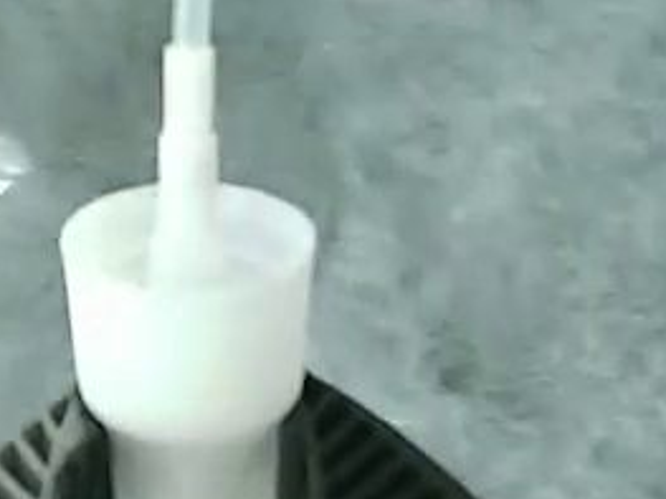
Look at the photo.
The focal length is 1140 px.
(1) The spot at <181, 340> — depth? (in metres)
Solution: 0.114 m
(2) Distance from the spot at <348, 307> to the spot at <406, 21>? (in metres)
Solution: 0.050 m
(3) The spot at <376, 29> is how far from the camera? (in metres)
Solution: 0.199 m
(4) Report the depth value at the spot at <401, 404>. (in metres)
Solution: 0.200 m
